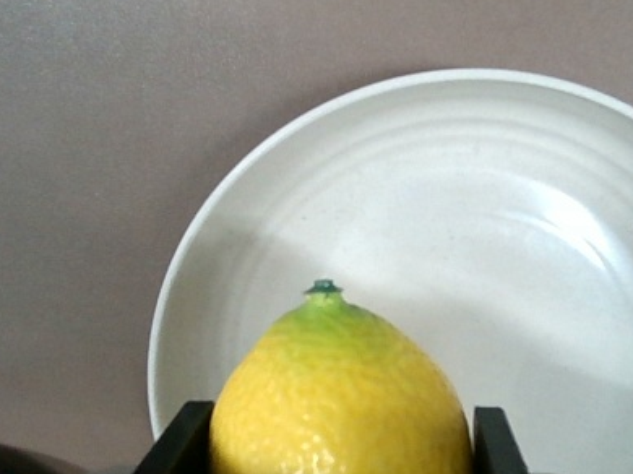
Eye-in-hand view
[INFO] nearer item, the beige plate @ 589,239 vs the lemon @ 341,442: the lemon
